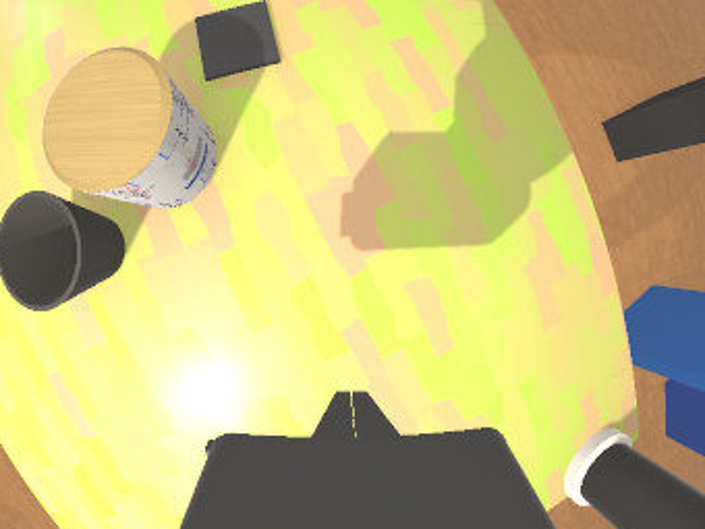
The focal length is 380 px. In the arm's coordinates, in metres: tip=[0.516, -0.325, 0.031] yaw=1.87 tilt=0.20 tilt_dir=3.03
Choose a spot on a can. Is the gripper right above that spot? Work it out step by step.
Can: pixel (127, 131)
Spot straight below the gripper: (330, 332)
Gap right in the picture: about -0.100 m
Gap up in the picture: about 0.116 m
Picture right, in the arm's axes = (cos(yaw), sin(yaw)) = (cos(1.87), sin(1.87)) = (-0.295, 0.956)
Picture up, in the arm's axes = (-sin(yaw), cos(yaw)) = (-0.956, -0.295)
Move = gap right * picture right + gap up * picture up = -0.100 * (-0.295, 0.956) + 0.116 * (-0.956, -0.295) = (-0.081, -0.130) m
Target = tip + move = (0.516, -0.325) + (-0.081, -0.130) = (0.435, -0.455) m
Length of the move = sqrt((-0.081)^2 + (-0.130)^2) = 0.153 m
Lined up (within 0.02 m)? 0.153 >= 0.02, so no
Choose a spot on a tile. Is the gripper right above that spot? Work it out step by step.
Tile: pixel (237, 40)
Spot straight below the gripper: (330, 332)
Gap right in the picture: about -0.070 m
Gap up in the picture: about 0.217 m
Picture right, in the arm's axes = (cos(yaw), sin(yaw)) = (cos(1.87), sin(1.87)) = (-0.295, 0.956)
Picture up, in the arm's axes = (-sin(yaw), cos(yaw)) = (-0.956, -0.295)
Move = gap right * picture right + gap up * picture up = -0.070 * (-0.295, 0.956) + 0.217 * (-0.956, -0.295) = (-0.187, -0.131) m
Target = tip + move = (0.516, -0.325) + (-0.187, -0.131) = (0.329, -0.456) m
Length of the move = sqrt((-0.187)^2 + (-0.131)^2) = 0.228 m
Lined up (within 0.02 m)? 0.228 >= 0.02, so no
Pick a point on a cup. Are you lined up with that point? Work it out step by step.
Cup: pixel (50, 249)
Spot straight below the gripper: (330, 332)
Gap right in the picture: about -0.202 m
Gap up in the picture: about 0.060 m
Picture right, in the arm's axes = (cos(yaw), sin(yaw)) = (cos(1.87), sin(1.87)) = (-0.295, 0.956)
Picture up, in the arm's axes = (-sin(yaw), cos(yaw)) = (-0.956, -0.295)
Move = gap right * picture right + gap up * picture up = -0.202 * (-0.295, 0.956) + 0.060 * (-0.956, -0.295) = (0.002, -0.211) m
Target = tip + move = (0.516, -0.325) + (0.002, -0.211) = (0.518, -0.536) m
Length of the move = sqrt(0.002^2 + (-0.211)^2) = 0.211 m
Lined up (within 0.02 m)? 0.211 >= 0.02, so no
